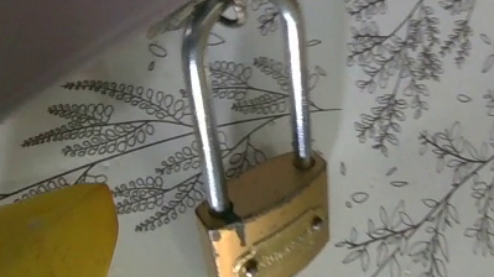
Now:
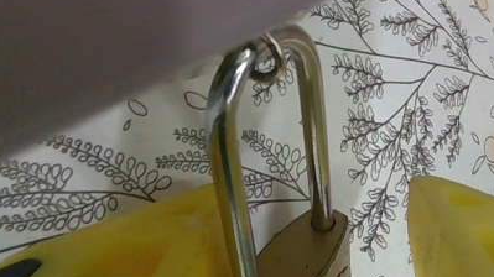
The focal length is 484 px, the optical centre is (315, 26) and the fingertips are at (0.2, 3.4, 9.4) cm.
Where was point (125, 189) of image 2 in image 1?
[158, 117]
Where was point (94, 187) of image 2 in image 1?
[133, 118]
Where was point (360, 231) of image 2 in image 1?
[372, 132]
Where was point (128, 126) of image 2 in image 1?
[152, 67]
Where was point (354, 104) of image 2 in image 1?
[358, 22]
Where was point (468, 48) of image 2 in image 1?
out of view
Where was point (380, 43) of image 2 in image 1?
out of view
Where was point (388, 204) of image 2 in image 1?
[397, 107]
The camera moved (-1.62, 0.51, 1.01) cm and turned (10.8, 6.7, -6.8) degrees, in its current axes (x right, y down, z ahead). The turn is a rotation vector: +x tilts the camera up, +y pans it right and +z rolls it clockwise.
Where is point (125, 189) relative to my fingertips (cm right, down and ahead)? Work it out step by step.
Match in image 1: (158, 117)
Lens distortion: small
Without the rotation = (158, 117) rotated by (-10.8, -6.7, 6.8) degrees = (65, 198)
Shift in x = 65 - 125 = -60 px
Pixels from centre = 65 - 315 = -250 px
Depth = (focal length · move right - pixels from centre · move ahead) / shift = (484 · (-1.62) - (-250) · 1.01) / (-60) = (-784.08 - (-252.5)) / (-60) = -531.58 / (-60) = 8.9 cm
Right of the camera = (x - centre x) · depth / focal length = (125 - 315) · 8.9 / 484 = -3.5 cm
Down from the camera = (y - centre y) · depth / focal length = (189 - 26) · 8.9 / 484 = 3.0 cm
Offset = (right, down, depth) - fingertips = (-3.5, 3.0, 8.9) - (0.2, 3.4, 9.4) = (-3.7, -0.4, -0.5) cm
Would the fingertips close on that exact spot? maybe
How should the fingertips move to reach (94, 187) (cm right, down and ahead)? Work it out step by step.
Match in image 1: (133, 118)
Lens distortion: small
Without the rotation = (133, 118) rotated by (-10.8, -6.7, 6.8) degrees = (36, 196)
Shift in x = 36 - 94 = -58 px
Pixels from centre = 36 - 315 = -279 px
Depth = (focal length · move right - pixels from centre · move ahead) / shift = (484 · (-1.62) - (-279) · 1.01) / (-58) = (-784.08 - (-281.79)) / (-58) = -502.29 / (-58) = 8.7 cm
Right of the camera = (x - centre x) · depth / focal length = (94 - 315) · 8.7 / 484 = -4.0 cm
Down from the camera = (y - centre y) · depth / focal length = (187 - 26) · 8.7 / 484 = 2.9 cm
Offset = (right, down, depth) - fingertips = (-4.0, 2.9, 8.7) - (0.2, 3.4, 9.4) = (-4.2, -0.5, -0.7) cm
Would the fingertips close on that exact spot? maybe
